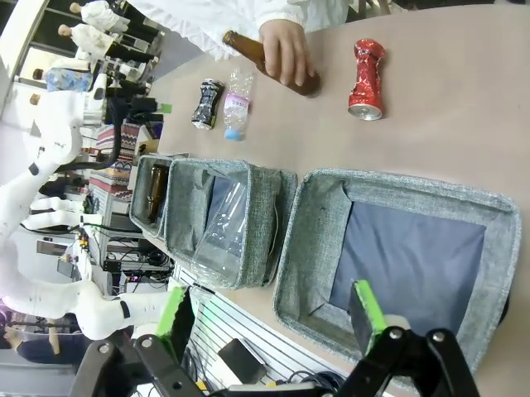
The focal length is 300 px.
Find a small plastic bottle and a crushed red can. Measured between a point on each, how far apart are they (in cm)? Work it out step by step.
Small plastic bottle: at (240, 84), depth ≈ 68.1 cm
Crushed red can: at (365, 105), depth ≈ 39.7 cm
Offset in the image plane ≈ 25.1 cm
Depth offset = 68.1 - 39.7 = 28.4 cm
Distance = √(offset in the image plane² + depth offset²) = √(25.1² + 28.4²) = 37.9 cm
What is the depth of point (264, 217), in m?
0.491
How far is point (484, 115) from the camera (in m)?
0.305
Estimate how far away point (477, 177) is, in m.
0.309
